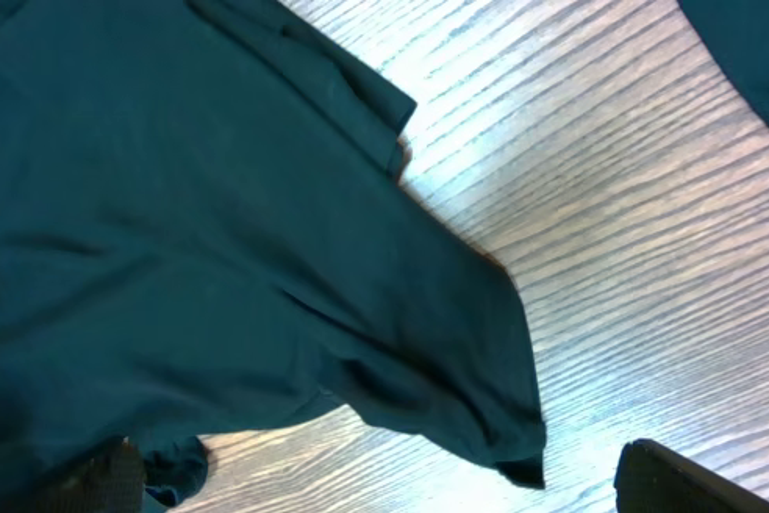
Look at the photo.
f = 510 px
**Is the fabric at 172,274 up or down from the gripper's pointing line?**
Down.

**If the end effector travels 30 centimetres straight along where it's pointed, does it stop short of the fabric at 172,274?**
no

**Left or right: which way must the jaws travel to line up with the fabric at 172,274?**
Left.

